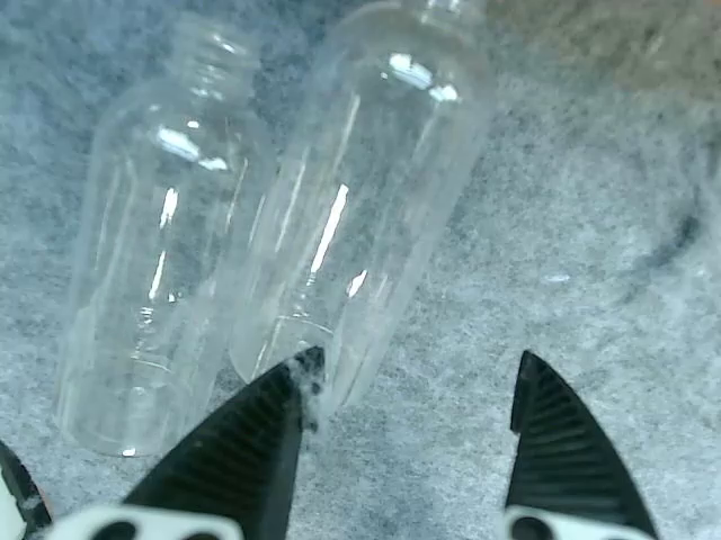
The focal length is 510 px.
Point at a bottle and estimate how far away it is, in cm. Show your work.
Position in the image: (184, 165)
Edges: (83, 216), (241, 259)
Apparent size = √((241 − 83)² + (259 − 216)²) = 164 px
True size ≈ 4.7 cm
Distance = focal length × true size ÷ apparent size = 510 × 4.7 ÷ 164 = 14.6 cm
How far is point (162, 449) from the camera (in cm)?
18.4
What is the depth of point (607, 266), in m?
0.151
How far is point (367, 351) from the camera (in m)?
0.165
